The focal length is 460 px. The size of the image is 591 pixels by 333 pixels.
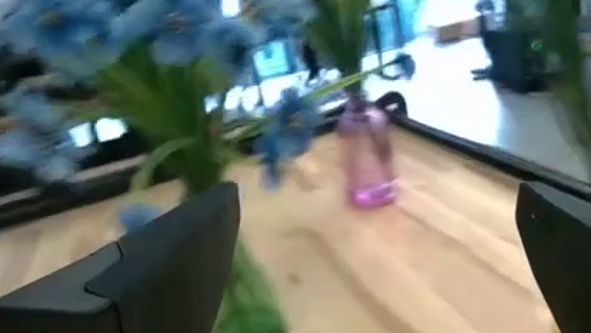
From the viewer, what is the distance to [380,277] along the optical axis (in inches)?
15.98

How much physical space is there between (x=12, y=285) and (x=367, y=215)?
15.41 inches

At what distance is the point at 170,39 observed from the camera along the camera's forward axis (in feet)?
0.784

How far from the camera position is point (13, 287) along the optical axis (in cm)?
54.0

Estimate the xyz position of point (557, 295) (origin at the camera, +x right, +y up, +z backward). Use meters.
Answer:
(0.052, -0.026, -0.088)

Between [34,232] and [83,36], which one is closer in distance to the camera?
[83,36]

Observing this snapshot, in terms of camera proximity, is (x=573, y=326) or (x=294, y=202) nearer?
(x=573, y=326)

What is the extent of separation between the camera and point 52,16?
22.2 cm

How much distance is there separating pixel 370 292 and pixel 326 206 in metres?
0.170

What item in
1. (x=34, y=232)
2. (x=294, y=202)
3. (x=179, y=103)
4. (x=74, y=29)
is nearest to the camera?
(x=74, y=29)

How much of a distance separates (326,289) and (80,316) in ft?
1.208

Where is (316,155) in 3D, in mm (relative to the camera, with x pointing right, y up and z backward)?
(34, 19, -717)

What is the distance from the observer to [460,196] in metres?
0.496

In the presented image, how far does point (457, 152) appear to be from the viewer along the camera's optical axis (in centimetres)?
60.5

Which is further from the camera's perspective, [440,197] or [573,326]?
[440,197]

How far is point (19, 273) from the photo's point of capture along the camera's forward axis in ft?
1.853

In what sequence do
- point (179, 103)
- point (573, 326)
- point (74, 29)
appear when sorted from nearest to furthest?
point (573, 326) < point (74, 29) < point (179, 103)

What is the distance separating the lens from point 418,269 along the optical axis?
403 mm

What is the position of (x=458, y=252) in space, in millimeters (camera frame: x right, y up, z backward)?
(148, -77, -410)

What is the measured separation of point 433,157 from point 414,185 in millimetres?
82

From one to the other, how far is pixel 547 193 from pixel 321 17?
1.391 feet

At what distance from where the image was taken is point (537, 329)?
1.024ft

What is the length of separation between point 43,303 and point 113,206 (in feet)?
2.212
